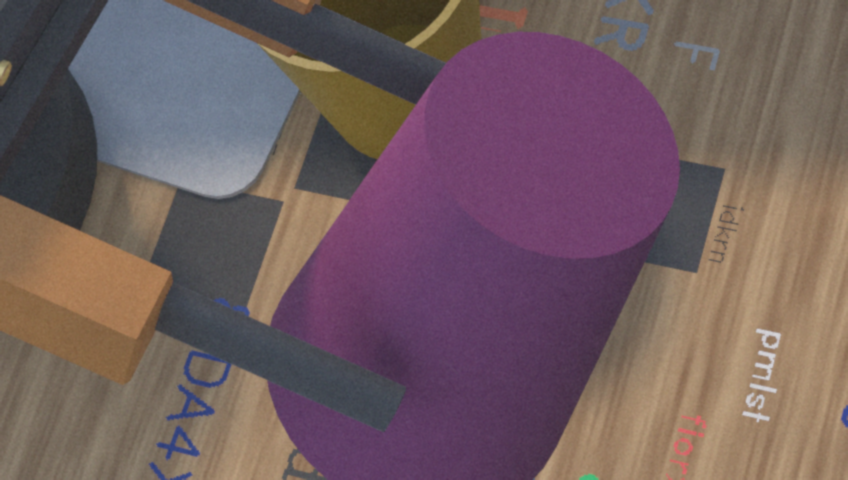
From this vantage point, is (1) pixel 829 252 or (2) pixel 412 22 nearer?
(1) pixel 829 252

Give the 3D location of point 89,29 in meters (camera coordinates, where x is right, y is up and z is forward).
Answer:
(-0.070, 0.044, 0.402)

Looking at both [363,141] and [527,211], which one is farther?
[363,141]

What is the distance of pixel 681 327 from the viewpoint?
2.161ft

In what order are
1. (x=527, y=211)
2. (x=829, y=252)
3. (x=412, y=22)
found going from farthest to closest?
(x=412, y=22), (x=829, y=252), (x=527, y=211)

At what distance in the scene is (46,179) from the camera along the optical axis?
686mm

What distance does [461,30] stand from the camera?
63.4cm

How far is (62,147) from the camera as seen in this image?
692mm

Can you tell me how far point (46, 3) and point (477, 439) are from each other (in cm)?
12.2

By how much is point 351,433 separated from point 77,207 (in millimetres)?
330

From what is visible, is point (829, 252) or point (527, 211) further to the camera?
point (829, 252)

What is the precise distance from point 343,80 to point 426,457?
0.248 meters

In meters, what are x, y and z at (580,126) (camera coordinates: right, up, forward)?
(0.029, 0.021, 0.357)

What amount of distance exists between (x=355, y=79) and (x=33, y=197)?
137 millimetres

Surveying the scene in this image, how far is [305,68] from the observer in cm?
61.8

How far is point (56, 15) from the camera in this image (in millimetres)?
390

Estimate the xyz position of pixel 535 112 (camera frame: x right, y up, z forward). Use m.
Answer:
(0.021, 0.023, 0.356)

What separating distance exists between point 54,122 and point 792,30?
0.878 ft

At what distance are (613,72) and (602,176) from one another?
0.024 meters

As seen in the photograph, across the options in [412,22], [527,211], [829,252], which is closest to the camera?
[527,211]

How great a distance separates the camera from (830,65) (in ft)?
2.253

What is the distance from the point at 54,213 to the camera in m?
0.690

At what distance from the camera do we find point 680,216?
675 millimetres
